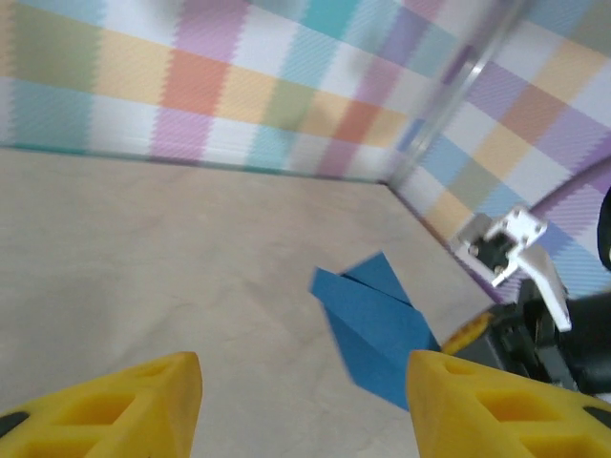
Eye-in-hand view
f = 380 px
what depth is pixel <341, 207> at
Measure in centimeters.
Around 74.3 centimeters.

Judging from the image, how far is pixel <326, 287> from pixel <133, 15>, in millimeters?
Around 426 millimeters.

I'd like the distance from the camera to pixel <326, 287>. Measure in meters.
Around 0.283 meters.

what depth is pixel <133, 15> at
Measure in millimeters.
Around 463 millimeters.

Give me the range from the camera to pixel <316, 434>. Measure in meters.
Around 0.360 meters.

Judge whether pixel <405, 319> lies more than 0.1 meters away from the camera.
Yes.

